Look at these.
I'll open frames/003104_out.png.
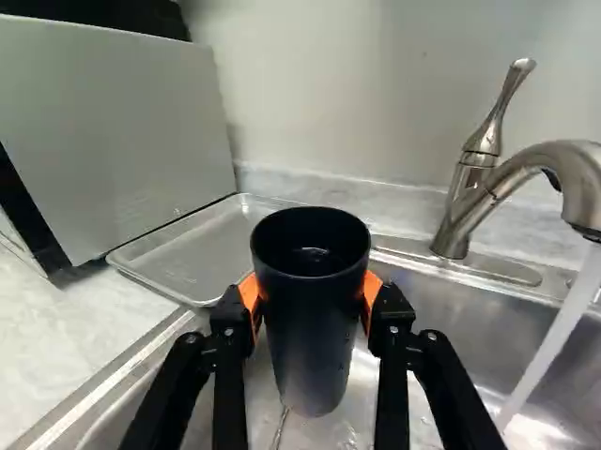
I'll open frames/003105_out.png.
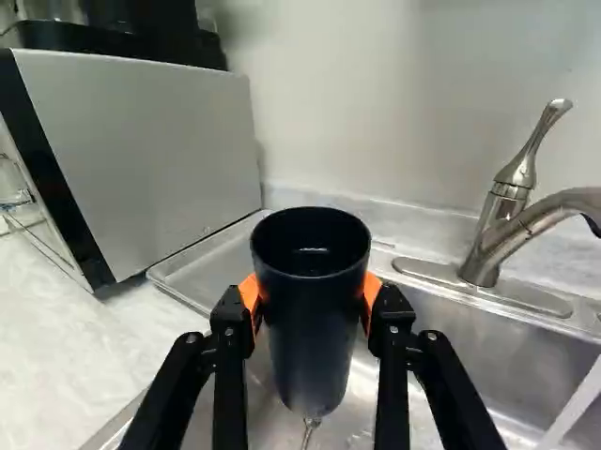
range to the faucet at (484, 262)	33.3 cm
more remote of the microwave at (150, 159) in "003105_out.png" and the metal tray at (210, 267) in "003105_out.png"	the metal tray
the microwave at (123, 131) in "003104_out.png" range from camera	32.9 cm
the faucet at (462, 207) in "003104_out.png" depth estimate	30.6 cm
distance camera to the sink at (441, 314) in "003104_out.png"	36.8 cm
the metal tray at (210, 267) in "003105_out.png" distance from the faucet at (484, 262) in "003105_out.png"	45.7 cm
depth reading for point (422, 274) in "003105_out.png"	39.3 cm
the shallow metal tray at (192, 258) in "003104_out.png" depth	38.7 cm
